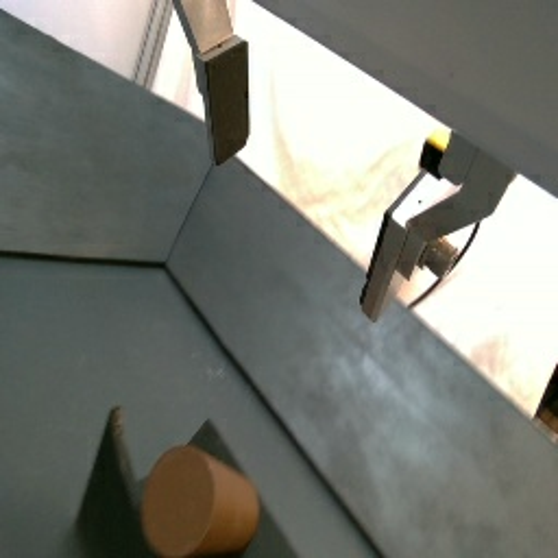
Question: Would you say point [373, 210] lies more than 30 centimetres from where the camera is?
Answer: Yes.

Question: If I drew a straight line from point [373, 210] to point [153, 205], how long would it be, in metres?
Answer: approx 0.359 metres

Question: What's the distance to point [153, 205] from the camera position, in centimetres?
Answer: 51.7 centimetres, roughly.

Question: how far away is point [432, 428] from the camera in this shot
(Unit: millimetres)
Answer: Roughly 381 millimetres.

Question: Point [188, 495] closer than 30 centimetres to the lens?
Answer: Yes.

